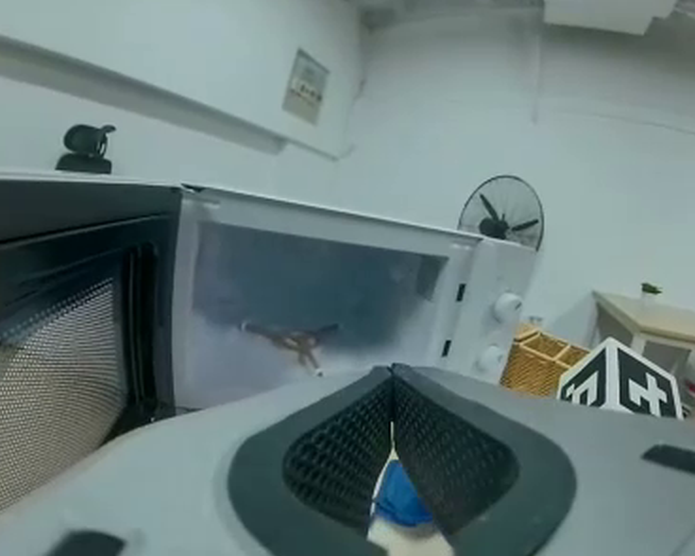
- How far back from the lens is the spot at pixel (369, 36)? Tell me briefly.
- Estimated at 238 centimeters.
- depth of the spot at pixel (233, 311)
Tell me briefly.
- I'd say 48 centimeters.
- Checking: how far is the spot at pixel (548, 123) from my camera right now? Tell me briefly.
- Estimated at 170 centimeters.
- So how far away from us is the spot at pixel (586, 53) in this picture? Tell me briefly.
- Its depth is about 139 centimeters.
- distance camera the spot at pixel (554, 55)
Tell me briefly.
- The camera is 153 centimeters from the spot at pixel (554, 55).
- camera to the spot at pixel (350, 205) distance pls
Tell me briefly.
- The depth is 273 centimeters.
